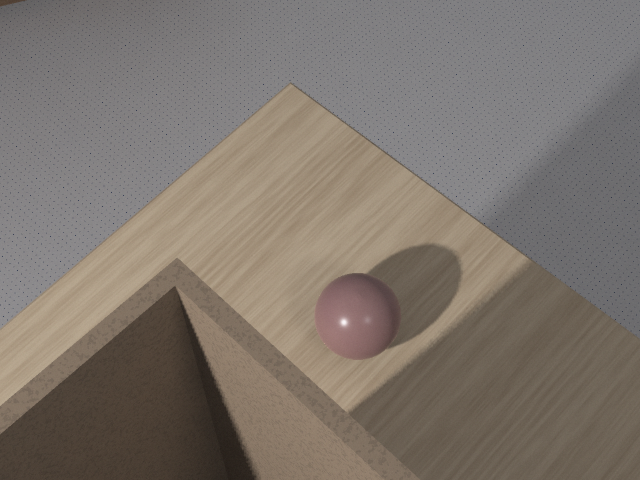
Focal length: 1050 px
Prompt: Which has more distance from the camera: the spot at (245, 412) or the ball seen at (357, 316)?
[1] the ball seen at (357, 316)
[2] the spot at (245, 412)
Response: 1

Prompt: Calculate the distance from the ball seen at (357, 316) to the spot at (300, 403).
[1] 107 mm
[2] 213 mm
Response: 2

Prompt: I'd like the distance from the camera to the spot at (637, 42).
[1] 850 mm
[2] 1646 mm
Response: 2

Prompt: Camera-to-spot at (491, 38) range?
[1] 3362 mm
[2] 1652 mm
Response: 2

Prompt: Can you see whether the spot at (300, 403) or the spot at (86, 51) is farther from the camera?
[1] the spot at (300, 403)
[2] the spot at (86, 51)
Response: 2

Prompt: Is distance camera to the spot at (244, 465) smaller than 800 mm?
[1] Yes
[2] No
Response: 1

